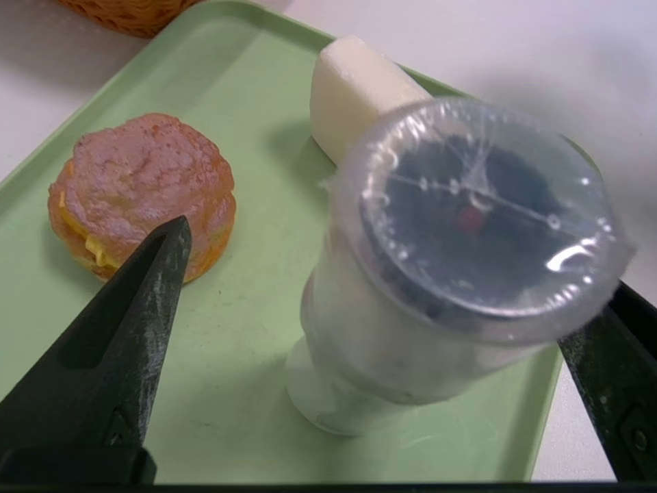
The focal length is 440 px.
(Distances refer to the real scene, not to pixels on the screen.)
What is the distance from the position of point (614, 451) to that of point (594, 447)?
5.21 inches

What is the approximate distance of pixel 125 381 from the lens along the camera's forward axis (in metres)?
0.078

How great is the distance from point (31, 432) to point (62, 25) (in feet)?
0.984

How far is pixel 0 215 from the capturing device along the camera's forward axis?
0.210m

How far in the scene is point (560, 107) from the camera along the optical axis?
0.281m

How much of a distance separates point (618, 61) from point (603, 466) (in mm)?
263

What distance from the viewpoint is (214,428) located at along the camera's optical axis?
17.9 cm

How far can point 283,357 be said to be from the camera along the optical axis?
0.195 m

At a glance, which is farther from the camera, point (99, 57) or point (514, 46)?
point (514, 46)

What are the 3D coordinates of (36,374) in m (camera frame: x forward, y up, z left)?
(0.071, -0.021, 0.048)

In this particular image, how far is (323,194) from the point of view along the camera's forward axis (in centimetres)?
23.4

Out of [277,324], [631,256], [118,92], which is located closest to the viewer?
[277,324]

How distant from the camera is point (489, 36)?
30.6cm

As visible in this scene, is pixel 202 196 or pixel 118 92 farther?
pixel 118 92

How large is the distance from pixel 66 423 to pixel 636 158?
12.36 inches

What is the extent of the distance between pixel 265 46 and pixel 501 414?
9.71 inches

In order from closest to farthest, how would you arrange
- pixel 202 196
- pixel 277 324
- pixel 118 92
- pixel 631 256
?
pixel 202 196
pixel 277 324
pixel 631 256
pixel 118 92

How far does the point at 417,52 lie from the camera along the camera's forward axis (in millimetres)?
293

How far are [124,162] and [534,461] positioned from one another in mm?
202

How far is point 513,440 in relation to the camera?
188 mm

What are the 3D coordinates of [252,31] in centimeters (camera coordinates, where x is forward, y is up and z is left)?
(28.3, 13.9, 4.9)

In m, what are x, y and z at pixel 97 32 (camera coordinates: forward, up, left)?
(0.276, 0.136, 0.147)
